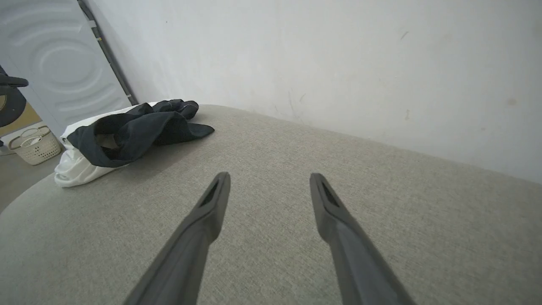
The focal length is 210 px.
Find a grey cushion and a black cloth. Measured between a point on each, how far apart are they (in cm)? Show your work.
Grey cushion: pixel (449, 215), depth ≈ 18.0 cm
Black cloth: pixel (155, 125), depth ≈ 29.7 cm
Gap in the image plane ≈ 33.5 cm
Depth gap = 29.7 - 18.0 = 11.7 cm
Straight-line distance = sqrt(gap in the image plane^2 + depth gap^2) = sqrt(33.5^2 + 11.7^2) = 35.5 cm
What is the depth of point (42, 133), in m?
1.345
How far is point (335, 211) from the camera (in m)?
0.082
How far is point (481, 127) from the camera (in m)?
0.302
